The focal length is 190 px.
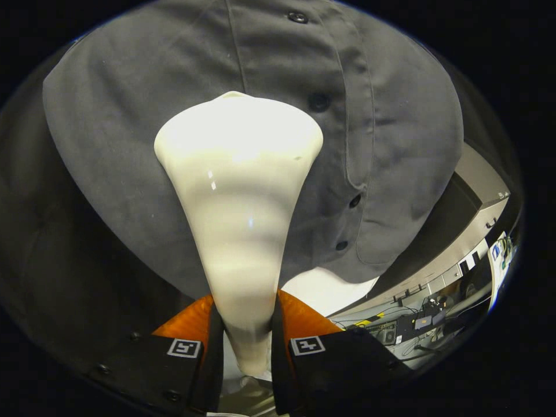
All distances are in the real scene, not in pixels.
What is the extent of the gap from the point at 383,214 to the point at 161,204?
0.259 metres

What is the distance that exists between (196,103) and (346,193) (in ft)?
0.535

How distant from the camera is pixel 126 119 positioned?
94mm

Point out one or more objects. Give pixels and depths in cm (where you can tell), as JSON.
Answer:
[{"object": "garment steamer", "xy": [241, 191], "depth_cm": 10.9}, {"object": "cluttered workbench", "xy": [421, 318]}, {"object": "grey shirt", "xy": [114, 150], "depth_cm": 10.4}, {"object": "button placket", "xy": [354, 145], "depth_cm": 15.3}]

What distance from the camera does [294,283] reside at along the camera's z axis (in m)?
0.277

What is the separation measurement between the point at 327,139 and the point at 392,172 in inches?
3.99

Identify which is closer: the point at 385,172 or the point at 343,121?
the point at 343,121

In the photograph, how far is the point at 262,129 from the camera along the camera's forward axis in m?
0.112

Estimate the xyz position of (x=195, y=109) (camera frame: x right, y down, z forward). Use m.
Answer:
(-0.054, -0.081, 0.104)

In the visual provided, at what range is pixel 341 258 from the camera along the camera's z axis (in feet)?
0.848

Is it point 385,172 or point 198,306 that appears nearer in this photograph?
point 198,306

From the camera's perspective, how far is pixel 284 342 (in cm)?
6.9

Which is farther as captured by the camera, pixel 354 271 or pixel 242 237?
pixel 354 271

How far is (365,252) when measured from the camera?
0.862ft

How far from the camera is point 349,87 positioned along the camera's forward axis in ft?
0.374

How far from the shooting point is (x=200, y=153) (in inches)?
4.11

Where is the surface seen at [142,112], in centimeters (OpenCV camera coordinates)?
(-10.0, -8.8, 9.6)

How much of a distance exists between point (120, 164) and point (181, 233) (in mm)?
96
